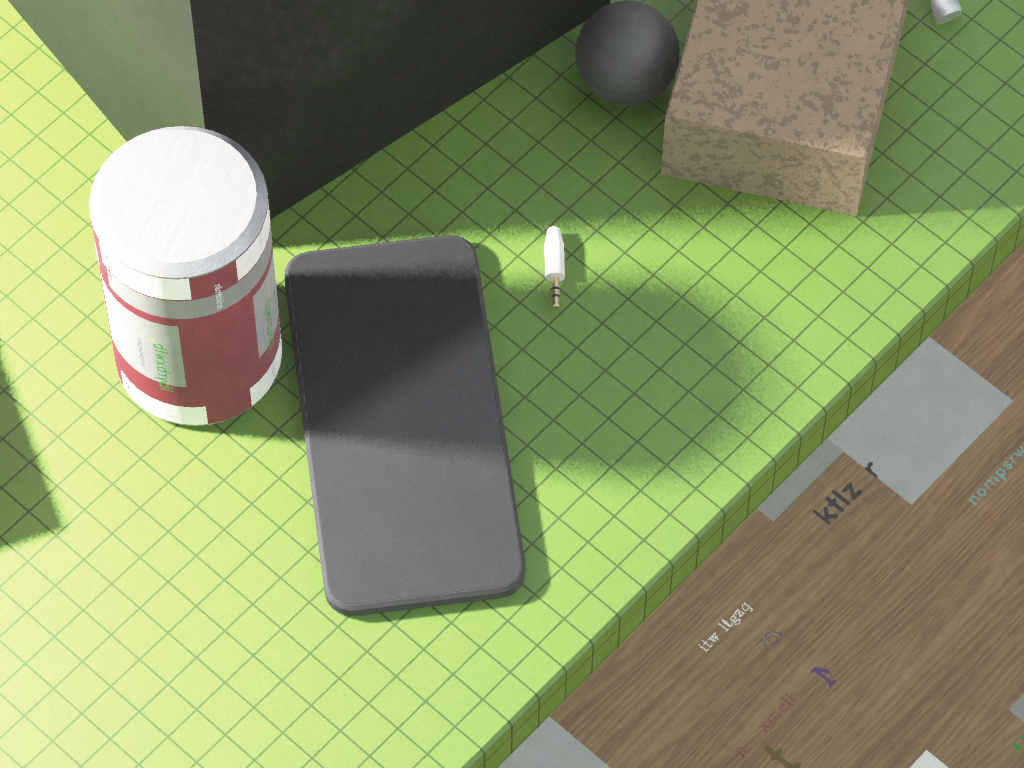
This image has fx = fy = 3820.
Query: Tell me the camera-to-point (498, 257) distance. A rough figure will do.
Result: about 1.5 m
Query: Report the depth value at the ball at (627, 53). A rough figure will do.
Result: about 1.5 m
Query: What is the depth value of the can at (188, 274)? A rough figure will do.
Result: about 1.4 m
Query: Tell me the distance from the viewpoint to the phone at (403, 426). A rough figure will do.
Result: about 1.5 m
